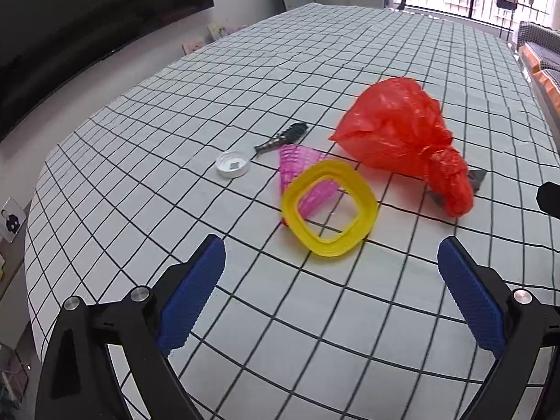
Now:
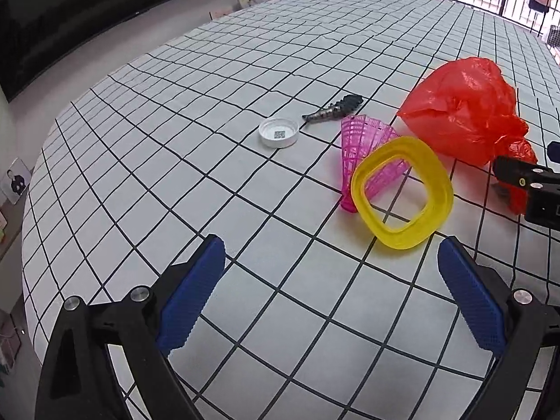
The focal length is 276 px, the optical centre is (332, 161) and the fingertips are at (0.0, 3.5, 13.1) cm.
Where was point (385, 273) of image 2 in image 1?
[320, 278]
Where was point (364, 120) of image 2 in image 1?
[296, 148]
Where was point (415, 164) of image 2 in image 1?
[343, 181]
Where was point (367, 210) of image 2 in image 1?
[301, 225]
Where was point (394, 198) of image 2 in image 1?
[330, 213]
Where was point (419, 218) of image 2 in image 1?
[350, 228]
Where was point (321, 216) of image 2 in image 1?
[267, 233]
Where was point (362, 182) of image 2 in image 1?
[294, 202]
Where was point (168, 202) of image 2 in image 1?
[145, 230]
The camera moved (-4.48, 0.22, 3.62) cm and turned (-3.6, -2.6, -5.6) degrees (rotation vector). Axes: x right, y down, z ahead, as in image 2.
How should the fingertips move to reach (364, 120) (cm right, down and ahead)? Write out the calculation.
In image 1: (296, 148)
Lens distortion: small
With the camera's turn undone = (296, 148) rotated by (3.6, 2.6, 5.6) degrees = (311, 128)
Shift in x = 311 - 364 = -53 px
Pixels from centre = 311 - 332 = -21 px
Depth = (focal length * move right - pixels from centre * move ahead) / shift = (276 * (-4.48) - (-21) * 3.62) / (-53) = (-1236.48 - (-76.02)) / (-53) = -1160.46 / (-53) = 21.9 cm
Right of the camera = (x - centre x) * depth / focal length = (364 - 332) * 21.9 / 276 = 2.5 cm
Down from the camera = (y - centre y) * depth / focal length = (120 - 161) * 21.9 / 276 = -3.3 cm
From the fingertips = (right, down, depth) - fingertips = (2.5, -3.3, 21.9) - (0.0, 3.5, 13.1) = (2.5, -6.8, 8.8) cm
Between the fingers? no
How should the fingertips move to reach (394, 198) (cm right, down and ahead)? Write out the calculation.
In image 1: (330, 213)
Lens distortion: small
With the camera's turn undone = (330, 213) rotated by (3.6, 2.6, 5.6) degrees = (338, 195)
Shift in x = 338 - 394 = -56 px
Pixels from centre = 338 - 332 = 6 px
Depth = (focal length * move right - pixels from centre * move ahead) / shift = (276 * (-4.48) - 6 * 3.62) / (-56) = (-1236.48 - 21.72) / (-56) = -1258.2 / (-56) = 22.5 cm
Right of the camera ≈ 5.2 cm
Down from the camera ≈ 3.1 cm
From the fingertips = (right, down, depth) - fingertips = (5.2, 3.1, 22.5) - (0.0, 3.5, 13.1) = (5.2, -0.4, 9.4) cm
Between the fingers? no
